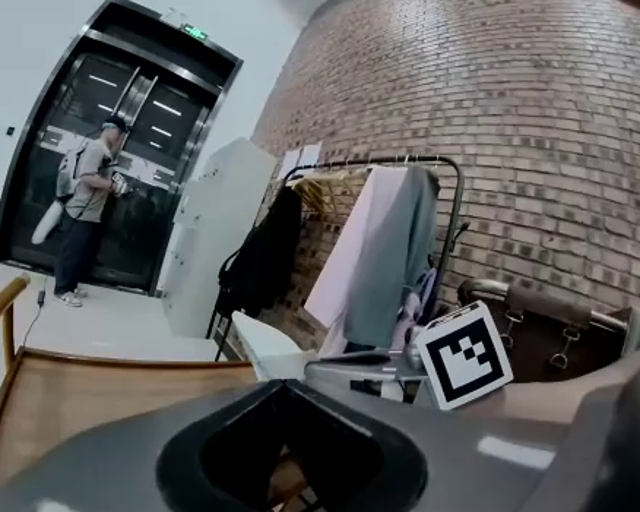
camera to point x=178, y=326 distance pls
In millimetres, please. That's 1606 millimetres.
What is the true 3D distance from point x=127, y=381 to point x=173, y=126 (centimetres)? I'd say 294.5 centimetres.
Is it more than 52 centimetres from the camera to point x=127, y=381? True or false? False.
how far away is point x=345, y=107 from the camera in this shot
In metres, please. Estimated at 1.589 metres.
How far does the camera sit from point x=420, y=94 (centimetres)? Around 117.6 centimetres.
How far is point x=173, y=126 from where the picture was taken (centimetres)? I'd say 211.9 centimetres.
